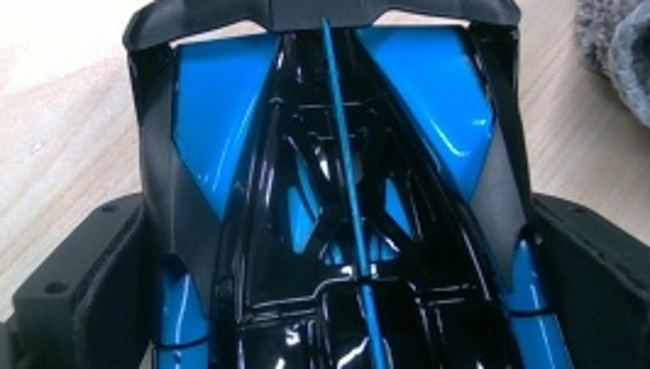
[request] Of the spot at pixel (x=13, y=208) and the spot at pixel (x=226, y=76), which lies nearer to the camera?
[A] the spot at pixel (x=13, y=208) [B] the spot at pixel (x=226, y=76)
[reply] [B] the spot at pixel (x=226, y=76)
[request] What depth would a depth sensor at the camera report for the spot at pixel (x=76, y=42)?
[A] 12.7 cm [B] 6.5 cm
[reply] [A] 12.7 cm
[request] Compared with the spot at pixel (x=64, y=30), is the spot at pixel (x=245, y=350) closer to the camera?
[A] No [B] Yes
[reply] [B] Yes
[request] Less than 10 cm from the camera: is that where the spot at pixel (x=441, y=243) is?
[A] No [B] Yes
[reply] [B] Yes
